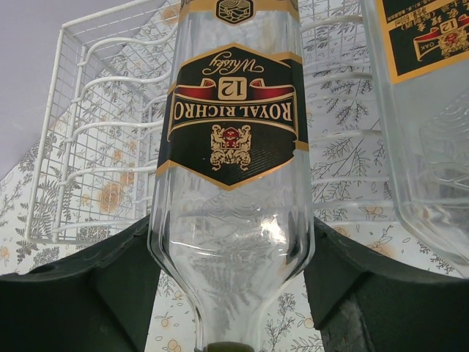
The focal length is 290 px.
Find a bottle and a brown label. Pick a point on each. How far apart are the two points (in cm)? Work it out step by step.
Bottle: at (231, 234), depth ≈ 10.7 cm
Brown label: at (426, 32), depth ≈ 11.4 cm
Gap across the image ≈ 11.2 cm
Depth gap = 11.4 - 10.7 = 0.7 cm
Straight-line distance = √(gap across the image² + depth gap²) = √(11.2² + 0.7²) = 11.2 cm
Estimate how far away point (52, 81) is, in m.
0.249
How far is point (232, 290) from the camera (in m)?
0.105
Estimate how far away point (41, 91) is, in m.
0.413
